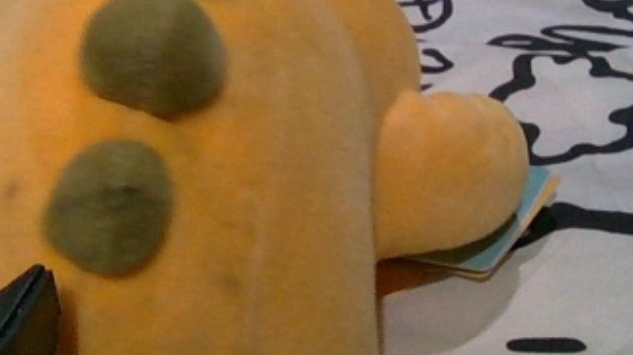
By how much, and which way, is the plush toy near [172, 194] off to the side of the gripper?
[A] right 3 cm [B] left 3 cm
[B]
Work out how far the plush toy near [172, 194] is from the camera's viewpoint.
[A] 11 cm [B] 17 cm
[A]
